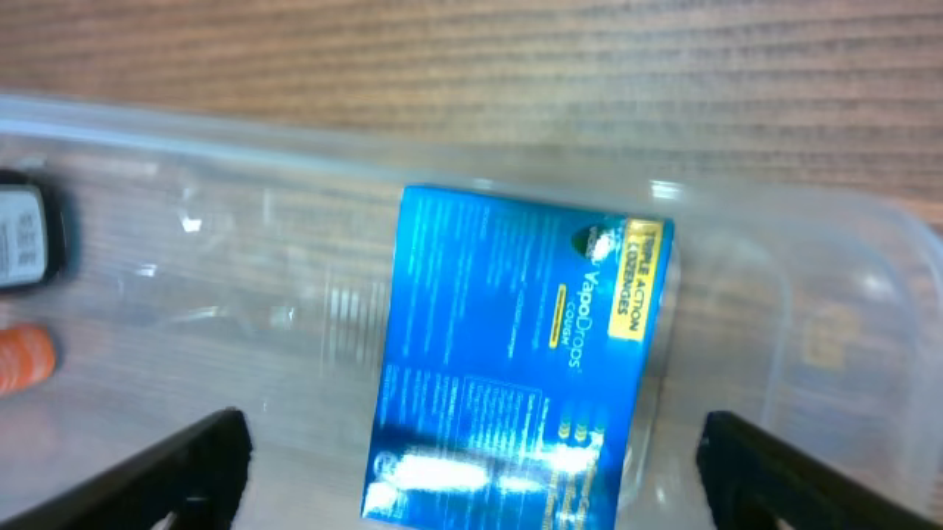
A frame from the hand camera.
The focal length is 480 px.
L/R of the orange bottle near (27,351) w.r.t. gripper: left
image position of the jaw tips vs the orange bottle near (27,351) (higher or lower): lower
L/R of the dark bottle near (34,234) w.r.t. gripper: left
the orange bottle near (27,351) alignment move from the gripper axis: 19.3 centimetres to the left, 5.0 centimetres down
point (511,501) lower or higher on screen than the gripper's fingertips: lower
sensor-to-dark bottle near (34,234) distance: 19.6 centimetres
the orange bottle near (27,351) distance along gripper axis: 9.9 centimetres
